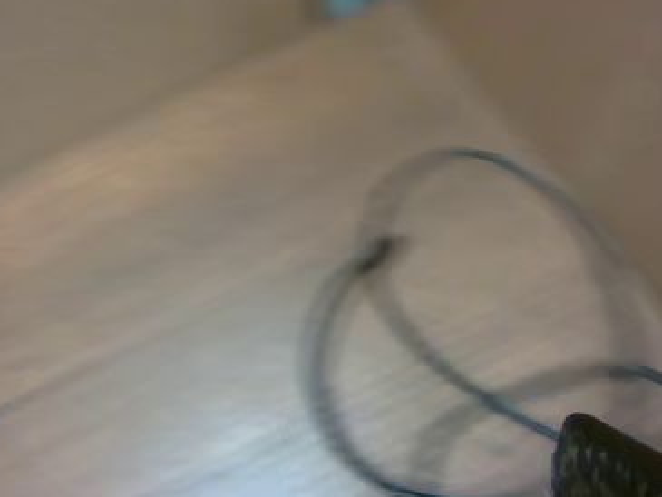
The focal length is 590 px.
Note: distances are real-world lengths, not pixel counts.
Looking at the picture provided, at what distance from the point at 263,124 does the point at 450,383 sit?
216 mm

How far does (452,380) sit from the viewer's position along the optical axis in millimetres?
335

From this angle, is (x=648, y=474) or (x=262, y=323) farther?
(x=262, y=323)

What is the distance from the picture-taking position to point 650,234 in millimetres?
333

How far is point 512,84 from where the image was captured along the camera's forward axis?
0.38 metres

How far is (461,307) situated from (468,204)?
0.07 m

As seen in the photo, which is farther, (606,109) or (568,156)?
(568,156)

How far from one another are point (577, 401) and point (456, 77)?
0.735 ft

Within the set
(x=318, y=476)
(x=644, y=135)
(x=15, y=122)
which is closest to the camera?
(x=644, y=135)

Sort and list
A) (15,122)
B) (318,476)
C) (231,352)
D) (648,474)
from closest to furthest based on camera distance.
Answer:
(648,474) < (318,476) < (231,352) < (15,122)

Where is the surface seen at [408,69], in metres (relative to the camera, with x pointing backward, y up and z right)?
(-0.424, 0.128, 0.055)

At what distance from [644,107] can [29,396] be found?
377 mm

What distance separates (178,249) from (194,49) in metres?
0.15

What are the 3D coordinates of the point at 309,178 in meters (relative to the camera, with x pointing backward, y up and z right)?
(-0.396, 0.047, -0.015)

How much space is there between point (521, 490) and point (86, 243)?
0.30 meters

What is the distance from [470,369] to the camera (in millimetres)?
336

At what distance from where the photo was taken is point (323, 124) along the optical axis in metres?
0.41

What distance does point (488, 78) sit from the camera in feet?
1.33

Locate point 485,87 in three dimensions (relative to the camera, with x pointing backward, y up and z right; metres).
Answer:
(-0.408, 0.109, 0.104)

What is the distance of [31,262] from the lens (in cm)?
39.2

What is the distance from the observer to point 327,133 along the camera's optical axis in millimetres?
409

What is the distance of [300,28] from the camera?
44.8cm

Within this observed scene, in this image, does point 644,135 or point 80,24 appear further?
point 80,24
